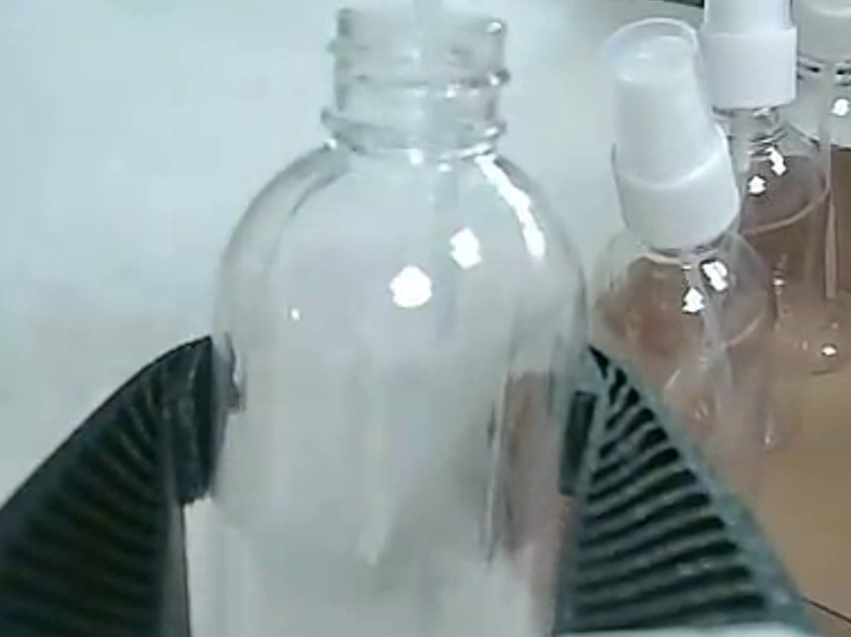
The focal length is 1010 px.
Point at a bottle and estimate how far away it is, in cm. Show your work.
Pixel: (405, 312)
Endpoints: (217, 374), (567, 393)
Size in the image = sqrt((567 - 217)^2 + (393 - 374)^2) = 351 px
Real size ≈ 4.1 cm
Distance = focal length * real size / size in the image = 1010 * 4.1 / 351 = 11.8 cm
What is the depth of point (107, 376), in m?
0.353
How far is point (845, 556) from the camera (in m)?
0.261
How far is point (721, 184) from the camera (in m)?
0.203
